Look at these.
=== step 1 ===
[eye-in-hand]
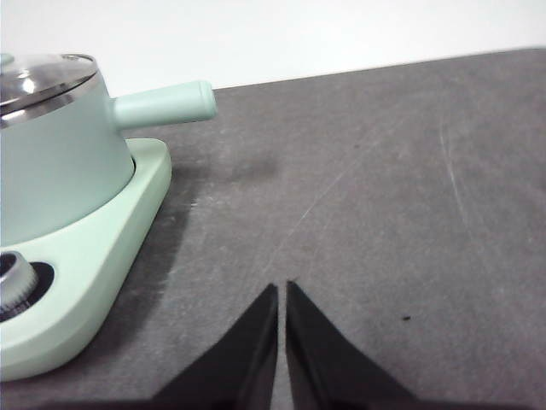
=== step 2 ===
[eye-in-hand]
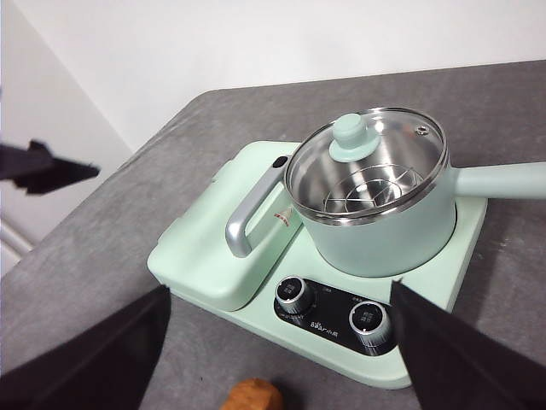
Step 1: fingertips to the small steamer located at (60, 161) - 0.153m to the left, then 0.002m up, then 0.157m forward
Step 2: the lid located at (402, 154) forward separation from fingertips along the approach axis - 0.269m
